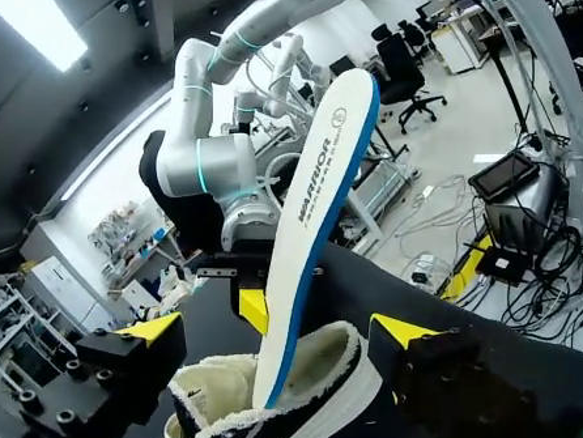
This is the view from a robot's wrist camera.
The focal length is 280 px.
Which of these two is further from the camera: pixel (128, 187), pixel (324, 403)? Pixel (128, 187)
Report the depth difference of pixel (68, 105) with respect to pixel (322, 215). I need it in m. Approx. 2.81 m
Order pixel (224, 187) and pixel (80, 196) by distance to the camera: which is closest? Pixel (224, 187)
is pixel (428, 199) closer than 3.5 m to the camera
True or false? True
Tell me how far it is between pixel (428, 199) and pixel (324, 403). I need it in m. Approx. 1.73 m
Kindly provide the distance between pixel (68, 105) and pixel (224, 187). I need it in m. Approx. 4.49 m
